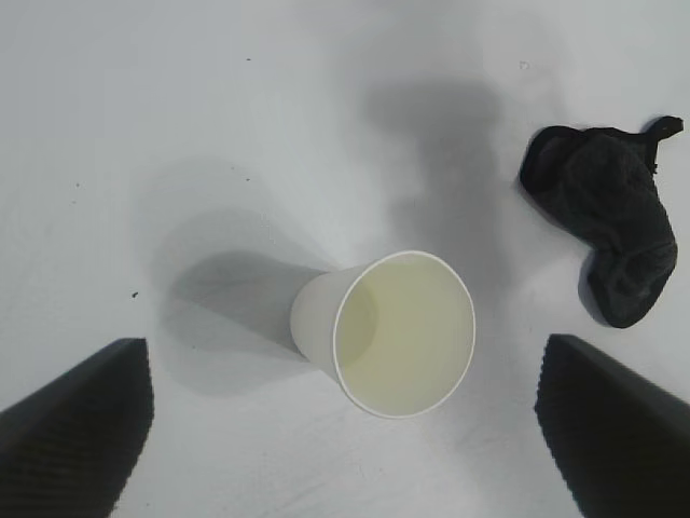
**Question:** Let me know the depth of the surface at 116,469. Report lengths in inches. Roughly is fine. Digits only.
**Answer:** 4

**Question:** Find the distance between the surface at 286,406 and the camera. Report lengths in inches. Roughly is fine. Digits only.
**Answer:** 12

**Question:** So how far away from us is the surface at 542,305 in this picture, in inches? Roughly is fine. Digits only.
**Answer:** 15

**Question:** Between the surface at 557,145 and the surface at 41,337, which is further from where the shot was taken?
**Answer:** surface at 557,145

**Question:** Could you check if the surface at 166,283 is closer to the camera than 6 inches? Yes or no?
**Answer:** no

